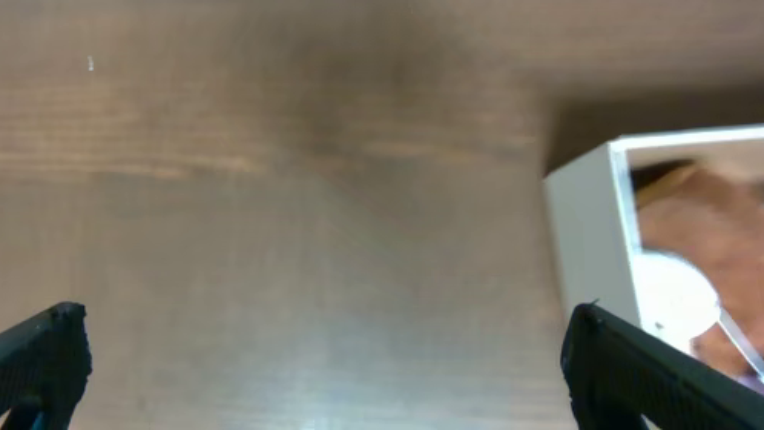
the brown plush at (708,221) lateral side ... right
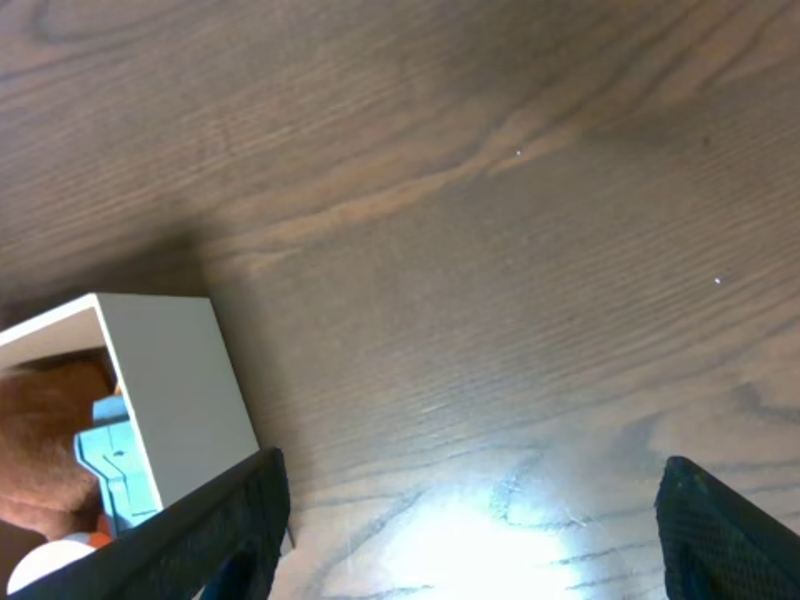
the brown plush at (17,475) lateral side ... left
